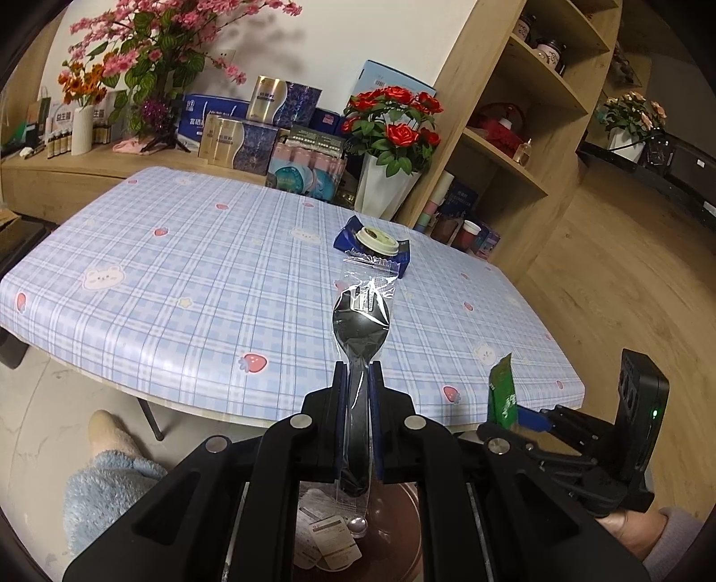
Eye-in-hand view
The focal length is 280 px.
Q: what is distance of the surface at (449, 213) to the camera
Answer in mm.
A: 1075 mm
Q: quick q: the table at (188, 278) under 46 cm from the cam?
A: Yep
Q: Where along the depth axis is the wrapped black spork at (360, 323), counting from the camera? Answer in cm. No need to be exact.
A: 13 cm
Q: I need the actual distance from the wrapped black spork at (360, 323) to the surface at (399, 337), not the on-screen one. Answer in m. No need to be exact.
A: 0.29 m
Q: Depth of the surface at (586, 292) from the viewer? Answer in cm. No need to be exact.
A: 67 cm
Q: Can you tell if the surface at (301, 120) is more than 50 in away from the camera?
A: Nope
